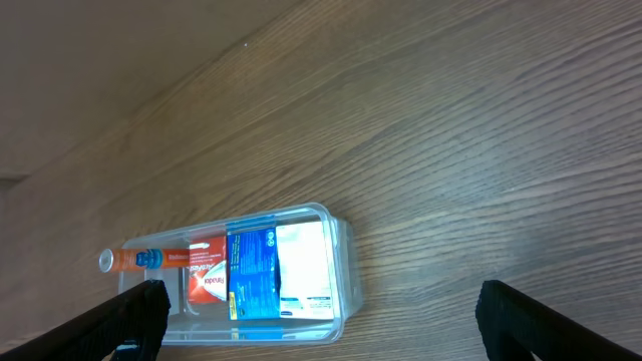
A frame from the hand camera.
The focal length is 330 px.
The range from the camera to the point at (411, 306) is 36.2 centimeters.
The range from the camera to the point at (140, 111) is 65.0 centimeters.
The range from the camera to the point at (569, 164) is 31.7 centimeters.
